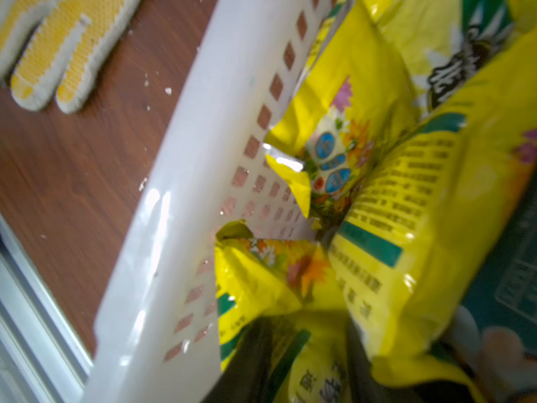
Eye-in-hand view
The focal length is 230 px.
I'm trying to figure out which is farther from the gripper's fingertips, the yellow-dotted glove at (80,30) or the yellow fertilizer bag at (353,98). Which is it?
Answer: The yellow-dotted glove
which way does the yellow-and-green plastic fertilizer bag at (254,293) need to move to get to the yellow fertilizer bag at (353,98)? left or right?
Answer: Right
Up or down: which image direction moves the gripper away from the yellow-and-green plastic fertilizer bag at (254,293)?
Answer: Down
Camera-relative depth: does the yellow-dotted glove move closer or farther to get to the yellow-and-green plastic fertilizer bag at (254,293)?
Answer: Closer
